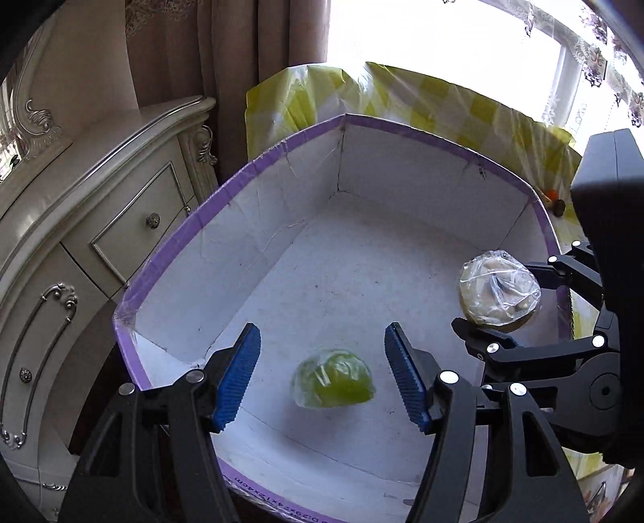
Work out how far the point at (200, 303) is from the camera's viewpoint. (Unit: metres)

Roughly 0.173 m.

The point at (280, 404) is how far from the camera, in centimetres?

Depth: 18.0 cm.

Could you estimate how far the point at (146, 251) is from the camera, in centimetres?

Around 36.3 cm.

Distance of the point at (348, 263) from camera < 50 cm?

Yes

